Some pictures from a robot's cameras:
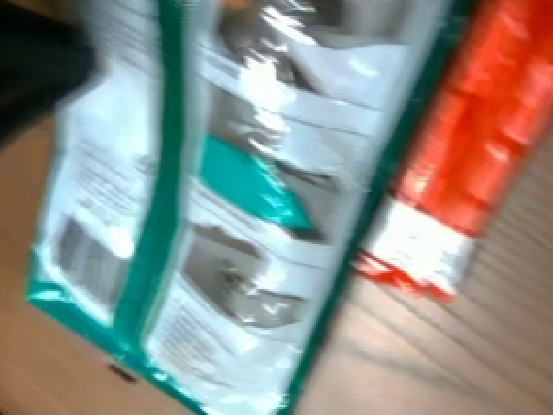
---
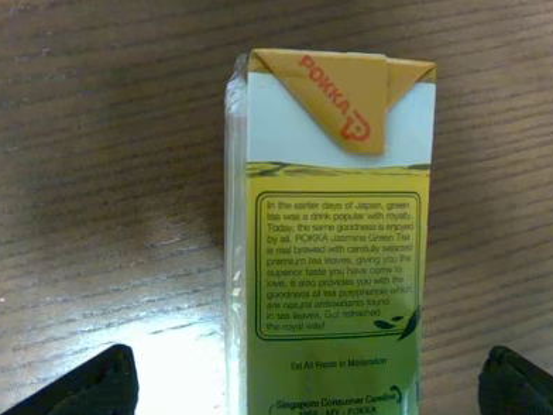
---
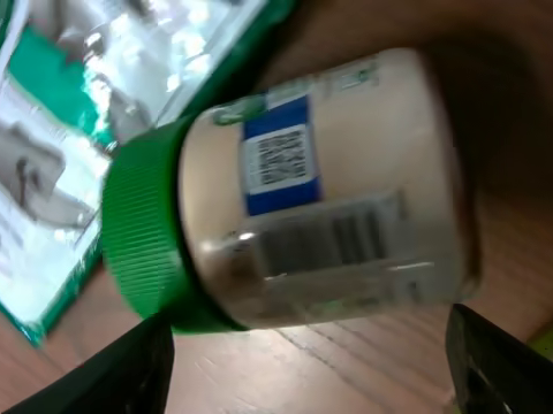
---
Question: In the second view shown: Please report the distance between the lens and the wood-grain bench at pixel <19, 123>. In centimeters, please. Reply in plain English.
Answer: Maybe 13 cm.

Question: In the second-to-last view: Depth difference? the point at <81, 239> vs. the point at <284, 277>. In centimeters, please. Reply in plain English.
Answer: The gap is 5 cm.

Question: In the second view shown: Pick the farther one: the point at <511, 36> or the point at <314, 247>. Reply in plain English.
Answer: The point at <511, 36> is further.

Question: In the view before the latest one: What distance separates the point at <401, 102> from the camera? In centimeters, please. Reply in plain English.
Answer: Around 8 cm.

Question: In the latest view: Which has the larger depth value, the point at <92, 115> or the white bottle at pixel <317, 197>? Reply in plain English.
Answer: That's the point at <92, 115>.

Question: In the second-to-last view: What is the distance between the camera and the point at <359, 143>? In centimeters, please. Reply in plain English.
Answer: It's 8 cm away.

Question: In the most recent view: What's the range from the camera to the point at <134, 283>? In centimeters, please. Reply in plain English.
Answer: Its depth is about 9 cm.

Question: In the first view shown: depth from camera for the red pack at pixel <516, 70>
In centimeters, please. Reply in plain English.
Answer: It's about 17 cm away.

